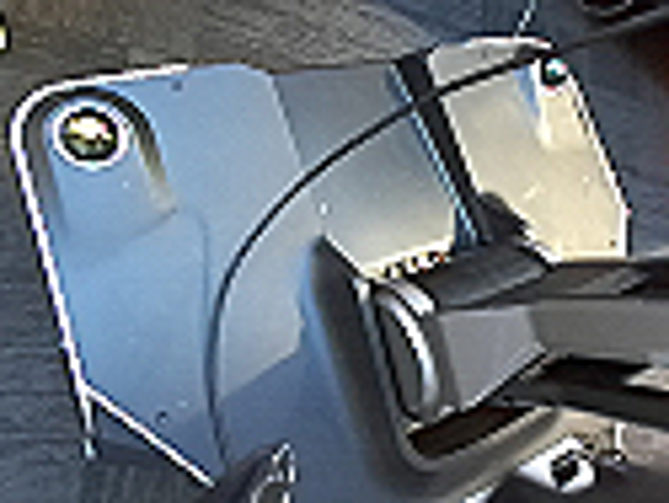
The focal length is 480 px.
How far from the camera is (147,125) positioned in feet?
1.359

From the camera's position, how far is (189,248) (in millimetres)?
405

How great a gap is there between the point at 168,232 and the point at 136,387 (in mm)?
125

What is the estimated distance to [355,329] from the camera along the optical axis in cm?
43.2

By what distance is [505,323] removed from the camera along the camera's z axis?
0.318 meters

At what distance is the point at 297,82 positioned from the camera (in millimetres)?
534

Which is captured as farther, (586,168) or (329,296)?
(586,168)

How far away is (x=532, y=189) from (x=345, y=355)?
1.029 feet

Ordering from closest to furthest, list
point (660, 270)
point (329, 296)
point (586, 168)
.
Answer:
1. point (660, 270)
2. point (329, 296)
3. point (586, 168)

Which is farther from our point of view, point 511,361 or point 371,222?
point 371,222

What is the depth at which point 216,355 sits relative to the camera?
39.6 cm

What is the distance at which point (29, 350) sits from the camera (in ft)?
1.988

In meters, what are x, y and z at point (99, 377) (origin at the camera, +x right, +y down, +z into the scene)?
(-0.177, 0.095, 0.363)

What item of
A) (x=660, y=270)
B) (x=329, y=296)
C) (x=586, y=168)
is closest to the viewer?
(x=660, y=270)

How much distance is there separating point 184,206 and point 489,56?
418 millimetres

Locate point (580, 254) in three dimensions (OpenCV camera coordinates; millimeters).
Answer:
(300, 3, 577)

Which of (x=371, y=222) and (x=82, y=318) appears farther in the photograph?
(x=371, y=222)

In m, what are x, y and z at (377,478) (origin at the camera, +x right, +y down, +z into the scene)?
(0.038, 0.200, 0.415)

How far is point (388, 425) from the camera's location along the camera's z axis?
1.392 feet

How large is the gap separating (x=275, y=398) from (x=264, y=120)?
0.835ft

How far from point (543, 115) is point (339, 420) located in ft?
1.487

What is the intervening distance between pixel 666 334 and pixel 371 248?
0.948 ft

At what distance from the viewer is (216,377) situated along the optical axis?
0.393m
